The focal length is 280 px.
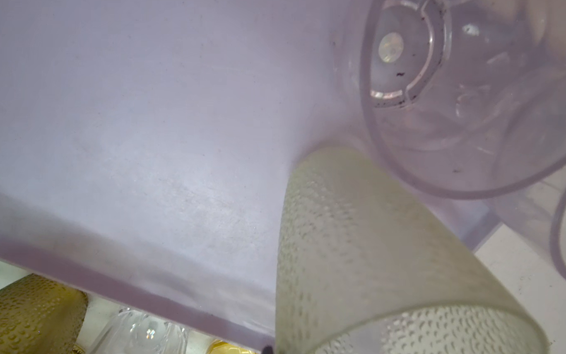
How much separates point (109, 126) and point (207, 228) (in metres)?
0.084

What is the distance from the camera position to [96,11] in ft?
0.477

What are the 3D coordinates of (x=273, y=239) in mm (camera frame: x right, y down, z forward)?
(-7, 44, 200)

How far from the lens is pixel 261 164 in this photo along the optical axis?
178 millimetres

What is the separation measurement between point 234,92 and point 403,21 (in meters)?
0.097

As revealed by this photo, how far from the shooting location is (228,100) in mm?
163

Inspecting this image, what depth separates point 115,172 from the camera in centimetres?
17.5

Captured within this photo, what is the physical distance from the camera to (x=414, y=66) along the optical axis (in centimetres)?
16.4

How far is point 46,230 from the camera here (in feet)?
0.619

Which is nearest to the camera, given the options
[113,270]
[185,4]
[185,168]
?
[185,4]

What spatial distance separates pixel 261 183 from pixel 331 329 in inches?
4.86

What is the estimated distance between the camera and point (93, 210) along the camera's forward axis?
184 mm

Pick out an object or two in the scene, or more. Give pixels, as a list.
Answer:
- clear tumbler (451, 83)

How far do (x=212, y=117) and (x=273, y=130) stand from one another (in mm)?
36

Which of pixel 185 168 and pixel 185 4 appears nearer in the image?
pixel 185 4

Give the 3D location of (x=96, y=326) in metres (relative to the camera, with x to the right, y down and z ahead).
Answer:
(-0.163, 0.123, 0.230)

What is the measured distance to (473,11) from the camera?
15.6 cm

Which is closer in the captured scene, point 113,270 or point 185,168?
point 185,168
